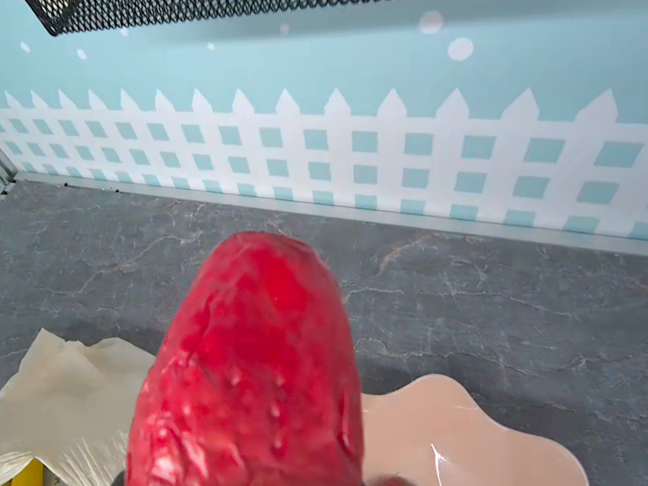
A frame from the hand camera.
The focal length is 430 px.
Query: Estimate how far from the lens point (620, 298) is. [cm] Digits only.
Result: 49.8
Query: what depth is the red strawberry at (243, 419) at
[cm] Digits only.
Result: 7.0
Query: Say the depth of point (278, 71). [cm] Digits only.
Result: 49.2
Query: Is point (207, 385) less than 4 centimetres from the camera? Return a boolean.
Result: False
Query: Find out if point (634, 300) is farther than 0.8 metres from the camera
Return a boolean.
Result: False
